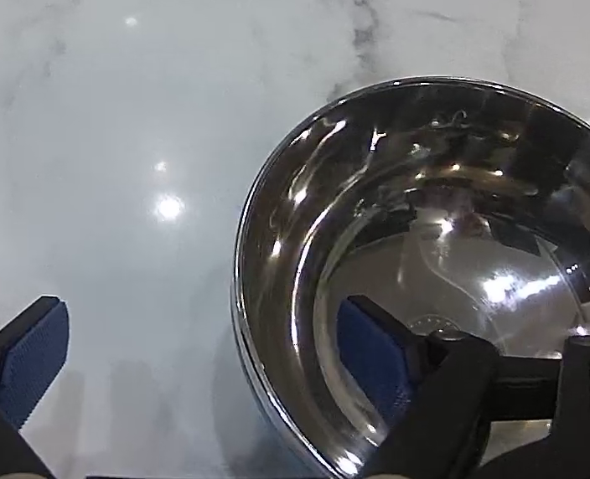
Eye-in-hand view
Which sits further from the lens, the spot at pixel column 395, row 277 or the spot at pixel column 209, row 139? Answer: spot at pixel column 209, row 139
Distance from camera: which is greater, the spot at pixel column 0, row 466 or the spot at pixel column 274, row 197? Answer: spot at pixel column 274, row 197
What's the depth to the spot at pixel column 421, row 67, in cm? Digits only. Answer: 27.7
How far apart, point to point, are the spot at pixel column 421, row 67 and the spot at pixel column 209, row 139, in cm? Digits only. Answer: 10.7
